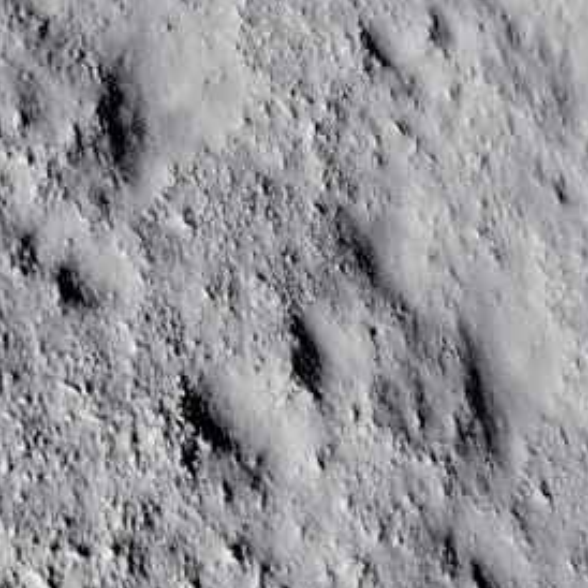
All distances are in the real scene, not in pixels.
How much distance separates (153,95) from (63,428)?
8.71ft

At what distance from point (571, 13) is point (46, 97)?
7.32 meters

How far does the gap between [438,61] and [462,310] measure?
2.68 metres

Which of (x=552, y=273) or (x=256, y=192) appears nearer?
(x=256, y=192)

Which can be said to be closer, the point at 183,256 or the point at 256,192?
the point at 183,256

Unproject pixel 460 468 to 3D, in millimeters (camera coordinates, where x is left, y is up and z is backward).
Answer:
(-1320, -1376, -6569)

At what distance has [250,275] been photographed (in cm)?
564

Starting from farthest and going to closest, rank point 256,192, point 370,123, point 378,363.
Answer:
point 370,123 → point 378,363 → point 256,192

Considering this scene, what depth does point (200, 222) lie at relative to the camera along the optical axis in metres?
5.46

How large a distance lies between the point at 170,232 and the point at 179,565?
225cm

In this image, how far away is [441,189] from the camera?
23.5ft

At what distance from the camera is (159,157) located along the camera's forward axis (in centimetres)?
533

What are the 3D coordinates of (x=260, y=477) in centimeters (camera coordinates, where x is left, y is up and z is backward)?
(29, -127, -537)

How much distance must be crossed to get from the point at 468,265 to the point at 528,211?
121 centimetres

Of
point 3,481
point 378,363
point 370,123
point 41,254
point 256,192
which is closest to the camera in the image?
point 3,481

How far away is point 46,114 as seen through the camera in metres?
4.80

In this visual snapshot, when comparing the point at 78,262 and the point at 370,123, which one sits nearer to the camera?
the point at 78,262

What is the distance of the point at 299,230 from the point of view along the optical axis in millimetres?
6044

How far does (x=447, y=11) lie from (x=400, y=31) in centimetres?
89

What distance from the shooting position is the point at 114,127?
5134 millimetres

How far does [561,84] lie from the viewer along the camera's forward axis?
8.75 meters

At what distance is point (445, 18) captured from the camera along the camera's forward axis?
7714mm

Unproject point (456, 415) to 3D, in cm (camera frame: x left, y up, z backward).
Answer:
(-133, -96, -668)
